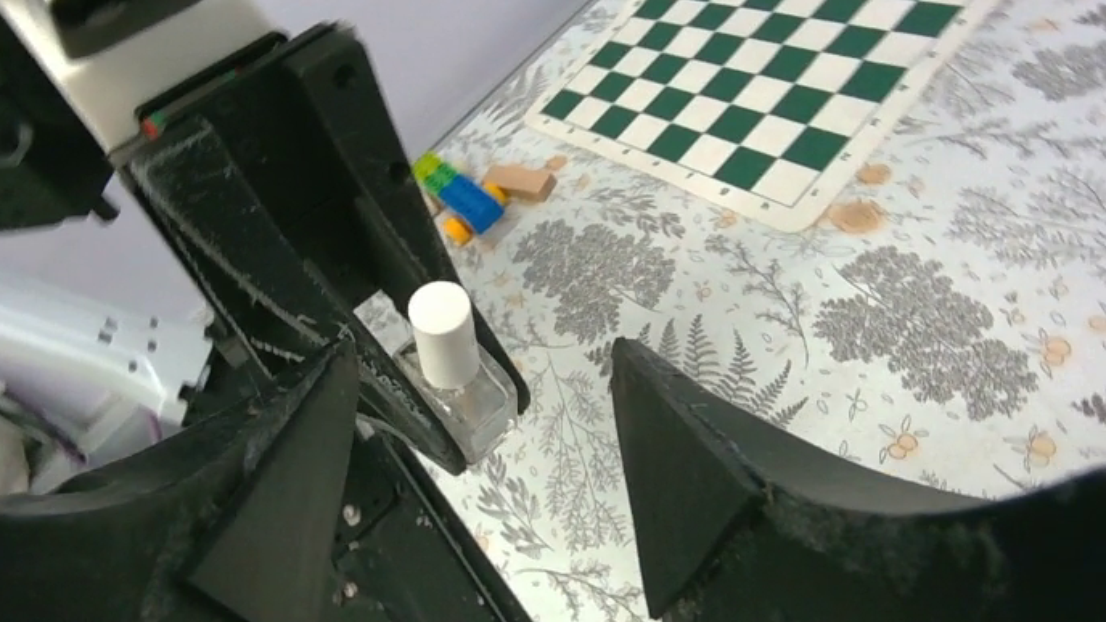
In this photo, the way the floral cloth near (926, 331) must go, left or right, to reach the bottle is left.
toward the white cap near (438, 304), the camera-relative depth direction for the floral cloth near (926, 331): closer
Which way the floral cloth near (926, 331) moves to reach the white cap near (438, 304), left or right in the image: left.
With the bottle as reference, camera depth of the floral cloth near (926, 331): farther.
